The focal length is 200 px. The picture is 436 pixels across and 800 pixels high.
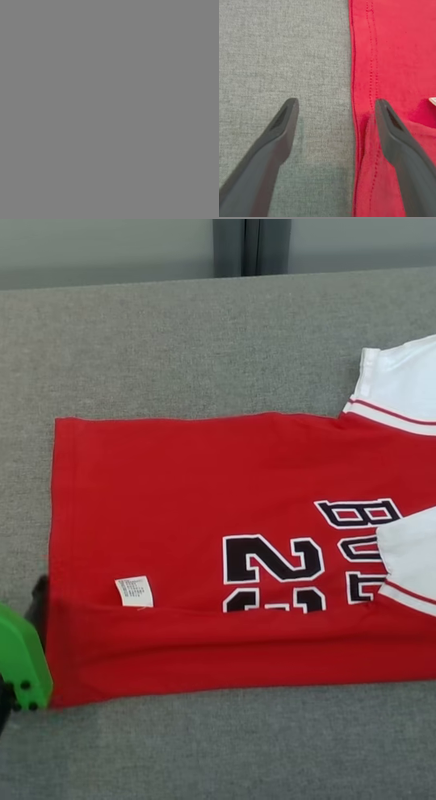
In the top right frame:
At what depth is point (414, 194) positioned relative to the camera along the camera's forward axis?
0.216ft

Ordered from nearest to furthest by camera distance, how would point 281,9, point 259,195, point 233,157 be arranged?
point 259,195 → point 233,157 → point 281,9

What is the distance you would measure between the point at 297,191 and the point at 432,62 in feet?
0.458

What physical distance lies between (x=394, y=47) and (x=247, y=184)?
140mm

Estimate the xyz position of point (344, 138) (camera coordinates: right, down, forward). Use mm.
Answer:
(12, 21, 134)

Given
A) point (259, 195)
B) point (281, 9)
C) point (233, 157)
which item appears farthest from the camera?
point (281, 9)

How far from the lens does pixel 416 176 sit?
67 mm

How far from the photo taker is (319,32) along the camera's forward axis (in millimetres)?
149

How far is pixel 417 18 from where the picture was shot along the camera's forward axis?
16.2 centimetres

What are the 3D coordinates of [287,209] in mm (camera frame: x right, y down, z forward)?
(-25, 63, 124)

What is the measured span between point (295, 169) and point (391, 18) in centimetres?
14.2

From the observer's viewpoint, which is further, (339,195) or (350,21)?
(350,21)

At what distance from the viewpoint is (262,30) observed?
146 mm

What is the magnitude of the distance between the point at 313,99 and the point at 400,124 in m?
0.067

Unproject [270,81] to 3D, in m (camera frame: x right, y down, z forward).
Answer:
(-0.040, -0.019, 0.137)

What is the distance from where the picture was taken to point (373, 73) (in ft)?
0.471

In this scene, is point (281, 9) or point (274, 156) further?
point (281, 9)

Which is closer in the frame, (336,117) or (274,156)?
(274,156)

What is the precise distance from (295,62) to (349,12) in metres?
0.065

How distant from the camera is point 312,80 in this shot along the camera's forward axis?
0.459 ft

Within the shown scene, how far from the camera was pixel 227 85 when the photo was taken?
134mm

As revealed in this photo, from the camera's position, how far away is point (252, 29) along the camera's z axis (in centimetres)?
14.5
